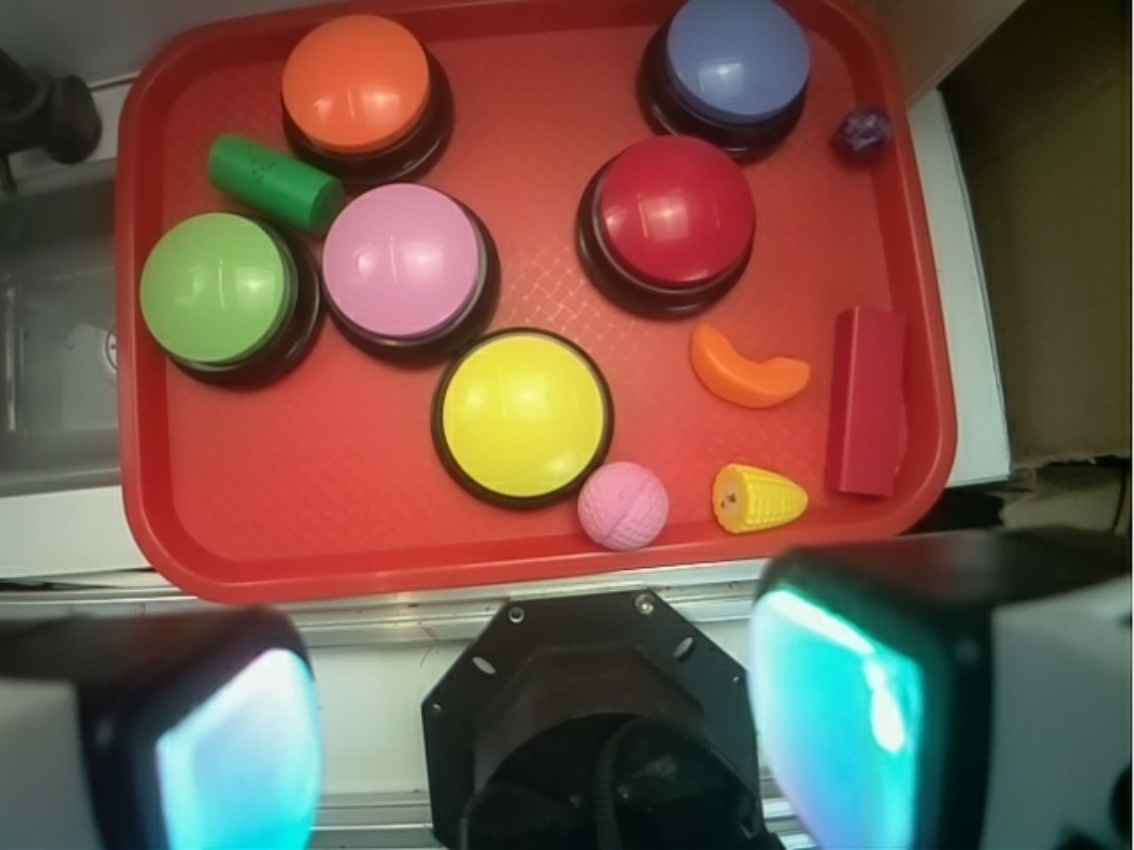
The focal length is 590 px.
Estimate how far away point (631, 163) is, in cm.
26.3
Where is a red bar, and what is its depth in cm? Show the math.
Location: (865, 401)
Endpoints: (863, 494), (875, 310)
Size in the image = √((875 − 863)² + (494 − 310)²) = 184 px
Actual size ≈ 9.3 cm
Depth = focal length × actual size ÷ size in the image = 590 × 9.3 ÷ 184 = 29.8 cm
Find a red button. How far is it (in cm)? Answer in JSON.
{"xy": [670, 218], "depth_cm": 25.9}
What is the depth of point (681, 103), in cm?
27.9
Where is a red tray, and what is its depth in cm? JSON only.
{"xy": [335, 512], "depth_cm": 28.7}
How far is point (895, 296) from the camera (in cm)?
29.8
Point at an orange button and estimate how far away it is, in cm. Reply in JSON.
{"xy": [358, 87], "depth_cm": 26.2}
